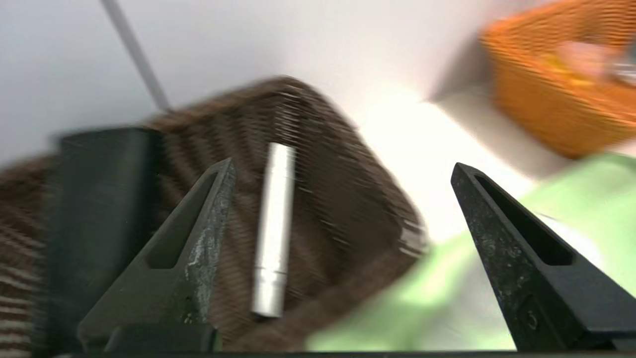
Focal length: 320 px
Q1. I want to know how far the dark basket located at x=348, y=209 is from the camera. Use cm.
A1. 24.8

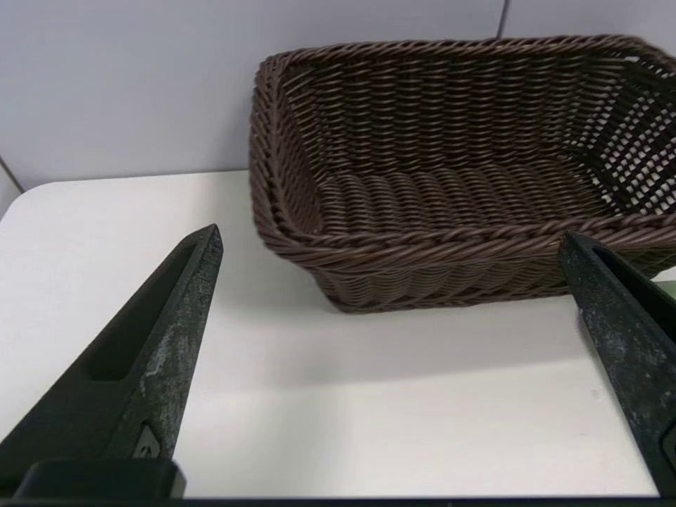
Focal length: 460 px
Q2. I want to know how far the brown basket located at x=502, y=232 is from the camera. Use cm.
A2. 21.0

